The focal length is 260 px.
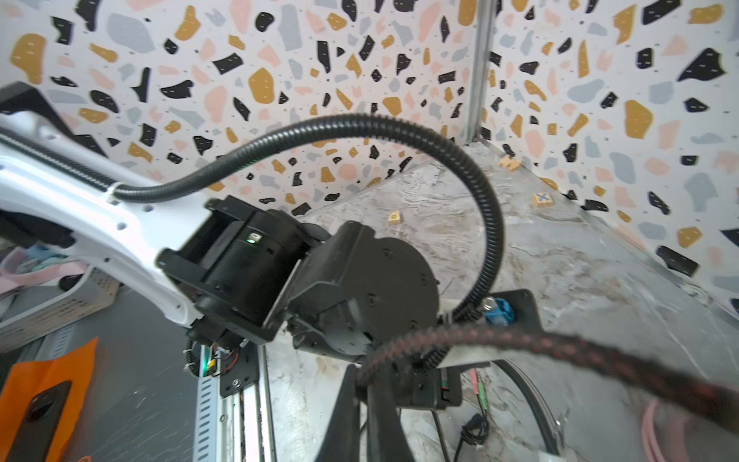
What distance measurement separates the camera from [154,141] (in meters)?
0.551

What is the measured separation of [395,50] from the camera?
60.8cm

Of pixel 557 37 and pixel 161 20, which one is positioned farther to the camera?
pixel 557 37

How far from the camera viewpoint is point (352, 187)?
0.805m

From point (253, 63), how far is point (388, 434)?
638mm

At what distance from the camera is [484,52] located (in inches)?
25.85

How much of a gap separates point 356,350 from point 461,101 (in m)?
0.785

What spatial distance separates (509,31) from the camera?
58.7 cm

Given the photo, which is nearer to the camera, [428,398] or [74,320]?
[428,398]

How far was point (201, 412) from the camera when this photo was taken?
0.459 metres

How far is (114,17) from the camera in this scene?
42.9cm

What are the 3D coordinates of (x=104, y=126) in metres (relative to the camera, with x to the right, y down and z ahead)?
(-0.508, -0.187, 0.506)

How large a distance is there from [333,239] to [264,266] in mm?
65

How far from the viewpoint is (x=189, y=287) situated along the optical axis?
180mm

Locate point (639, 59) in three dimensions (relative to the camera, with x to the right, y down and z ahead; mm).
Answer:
(429, -247, 404)

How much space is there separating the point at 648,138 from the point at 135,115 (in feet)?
3.058

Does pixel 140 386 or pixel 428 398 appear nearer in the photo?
pixel 428 398
